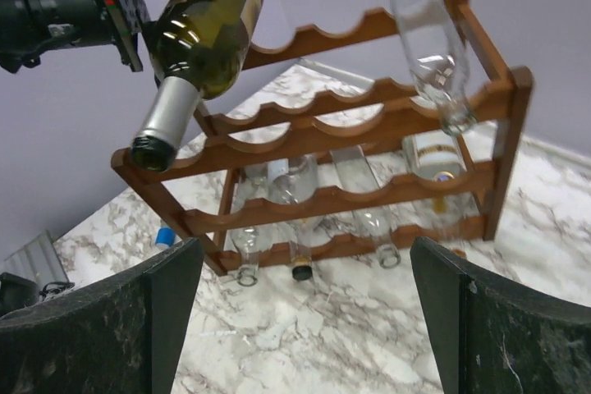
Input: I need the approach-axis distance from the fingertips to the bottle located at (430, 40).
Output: 28.2 cm
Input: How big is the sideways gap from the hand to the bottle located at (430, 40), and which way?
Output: 12.0 cm right
